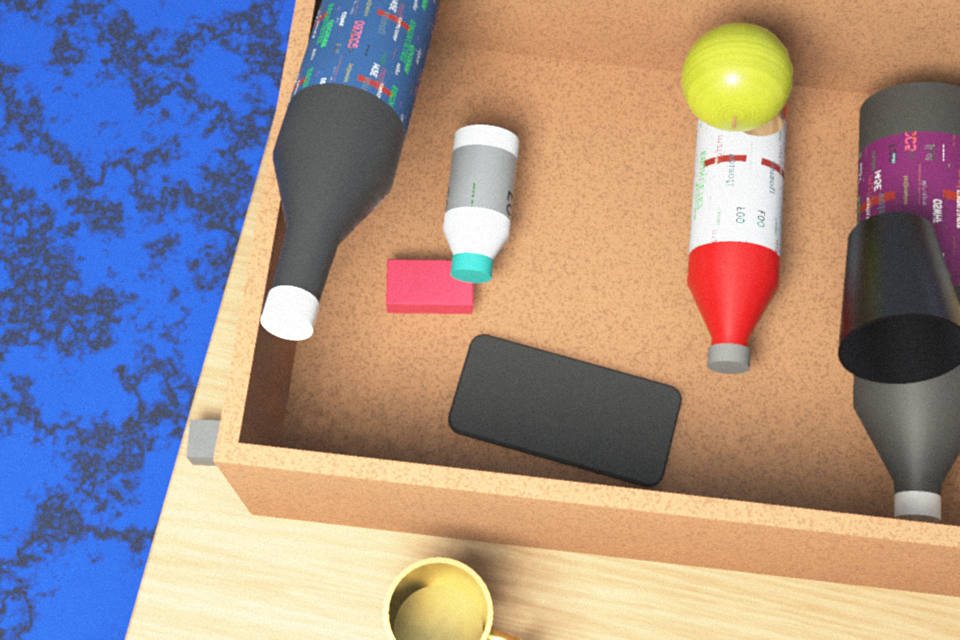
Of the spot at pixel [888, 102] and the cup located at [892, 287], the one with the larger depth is the spot at pixel [888, 102].
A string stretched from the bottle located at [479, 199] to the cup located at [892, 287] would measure 29.0 cm.
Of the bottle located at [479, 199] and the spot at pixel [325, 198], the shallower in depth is the spot at pixel [325, 198].
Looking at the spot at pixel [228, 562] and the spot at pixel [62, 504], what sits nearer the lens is the spot at pixel [228, 562].
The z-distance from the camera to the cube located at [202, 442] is 93.9 cm.
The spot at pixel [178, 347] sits 196.5 cm from the camera.
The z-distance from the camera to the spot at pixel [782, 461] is 97.0 cm.
